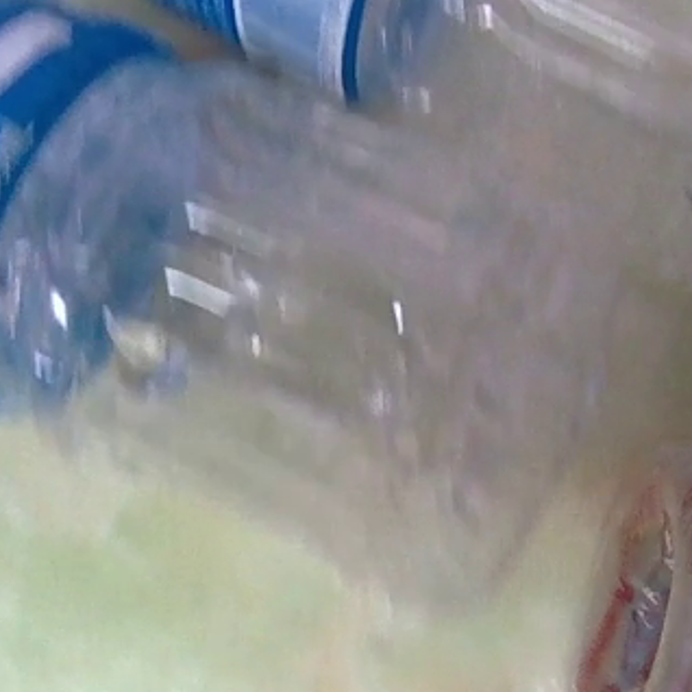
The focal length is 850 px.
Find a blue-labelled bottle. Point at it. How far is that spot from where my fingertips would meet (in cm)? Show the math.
Where the fingertips would meet: at (368, 603), depth ≈ 9.3 cm
Blue-labelled bottle: at (251, 290), depth ≈ 10.1 cm
Forward = object depth − fingertip depth = 10.1 − 9.3 = 0.8 cm
Right of the fingertips ≈ -1.4 cm
Down from the fingertips ≈ -3.4 cm
Straight-line distance = √(forward² + right² + down²) = √(0.8² + (-1.4)² + (-3.4)²) = 3.8 cm
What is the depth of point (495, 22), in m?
0.113
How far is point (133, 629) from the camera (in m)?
0.154
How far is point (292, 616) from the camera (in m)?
0.152
